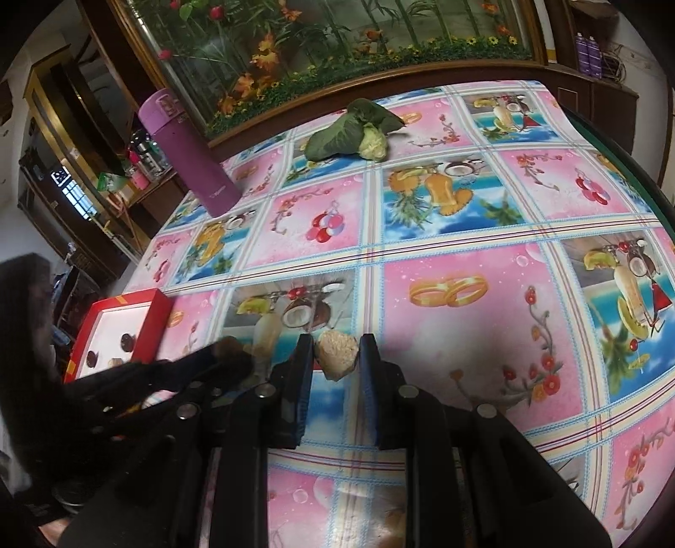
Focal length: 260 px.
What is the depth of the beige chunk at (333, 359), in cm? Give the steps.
Real size ~ 2.3 cm
Endpoints: (330, 380), (339, 331)
Apparent size = sqrt((339 - 330)**2 + (380 - 331)**2) = 50 px
Depth = focal length * real size / apparent size = 260 * 2.3 / 50 = 12.0 cm
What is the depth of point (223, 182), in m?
0.344
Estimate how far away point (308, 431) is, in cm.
13.4
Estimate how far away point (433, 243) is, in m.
0.185
